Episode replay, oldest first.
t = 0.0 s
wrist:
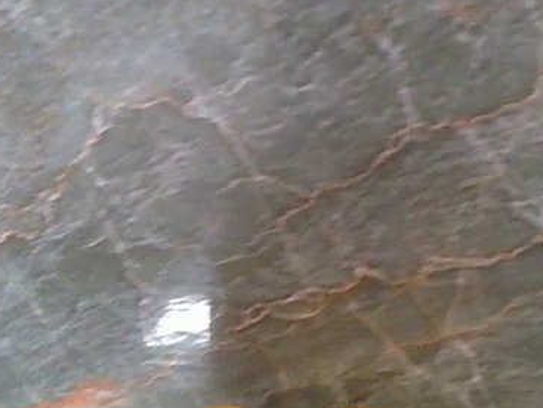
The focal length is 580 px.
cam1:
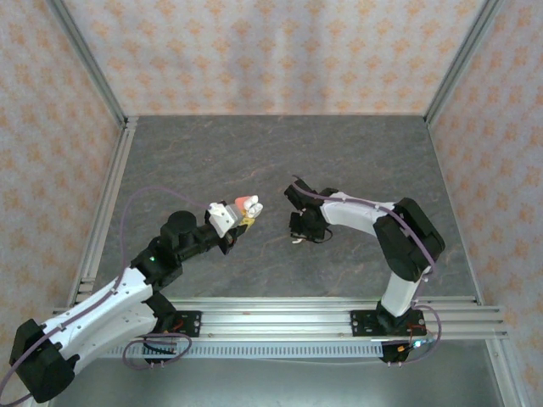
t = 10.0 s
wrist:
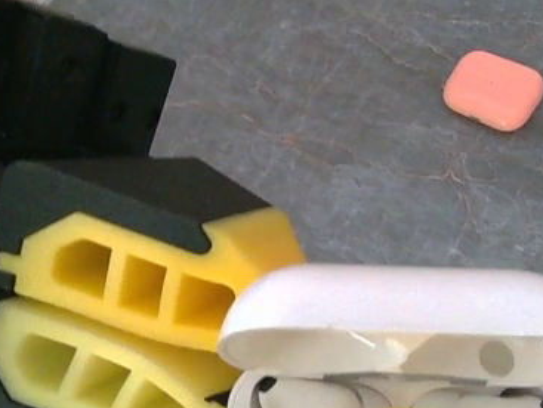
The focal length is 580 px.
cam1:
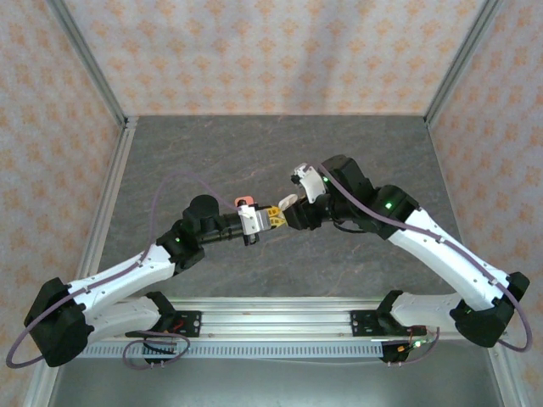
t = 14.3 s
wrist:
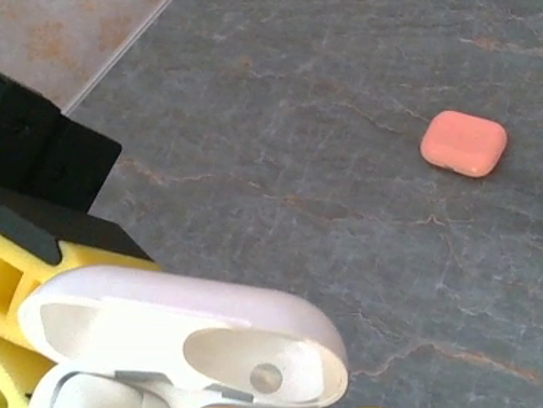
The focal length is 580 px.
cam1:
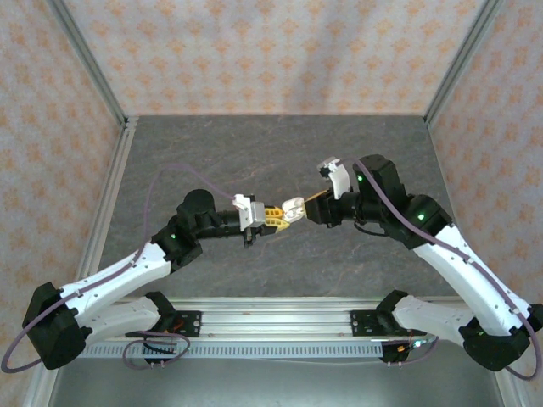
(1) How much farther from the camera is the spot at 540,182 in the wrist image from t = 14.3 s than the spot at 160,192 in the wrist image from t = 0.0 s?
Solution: 317 mm
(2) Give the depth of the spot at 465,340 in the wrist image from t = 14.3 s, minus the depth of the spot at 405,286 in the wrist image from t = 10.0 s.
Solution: 294 mm
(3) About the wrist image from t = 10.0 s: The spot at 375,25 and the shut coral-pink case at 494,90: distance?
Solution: 118 mm
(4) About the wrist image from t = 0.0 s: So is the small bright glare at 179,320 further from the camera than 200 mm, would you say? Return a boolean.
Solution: False
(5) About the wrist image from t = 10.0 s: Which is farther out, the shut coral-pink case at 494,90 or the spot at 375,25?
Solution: The spot at 375,25
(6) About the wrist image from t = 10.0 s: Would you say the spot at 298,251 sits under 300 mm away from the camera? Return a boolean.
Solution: True
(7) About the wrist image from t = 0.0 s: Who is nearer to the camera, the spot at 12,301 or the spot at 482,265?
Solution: The spot at 482,265
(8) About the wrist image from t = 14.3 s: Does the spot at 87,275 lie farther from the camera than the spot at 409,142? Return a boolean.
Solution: False
